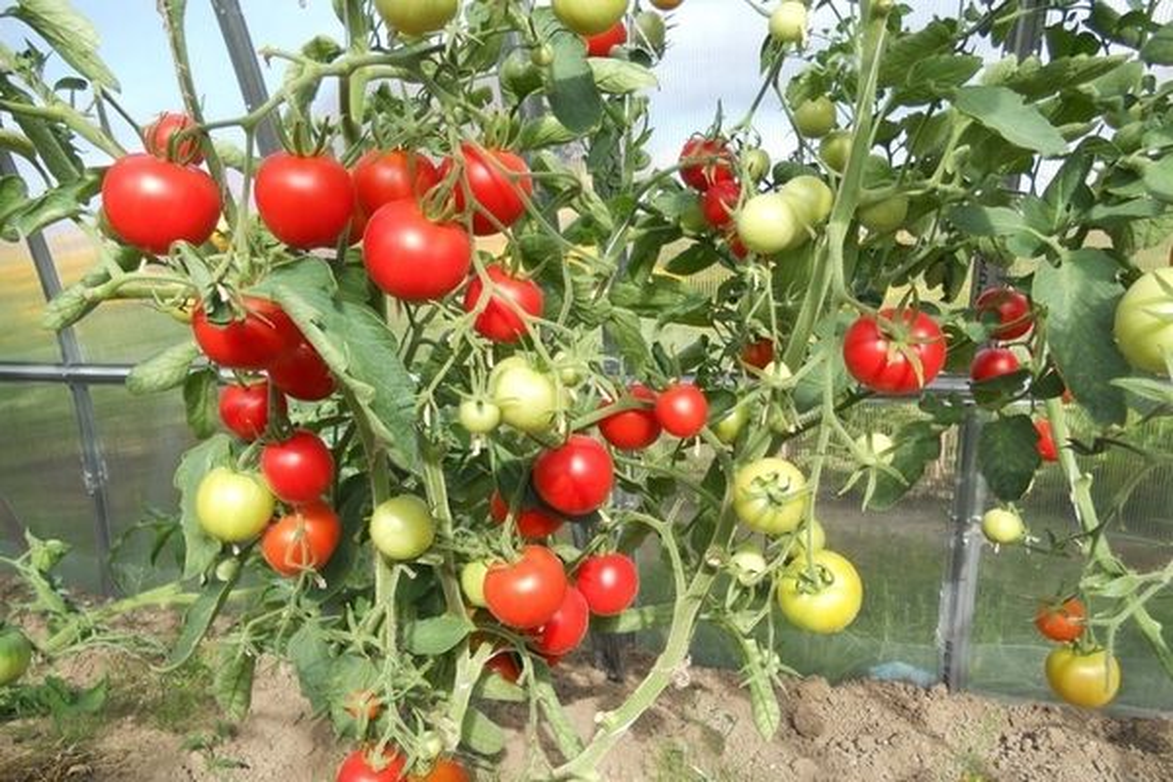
Of the green tomato at (1146, 323) and the green leaf at (1086, 329), the one you would call bigger is the green leaf.
The width across the red tomato at (159, 202) works out to 3 in.
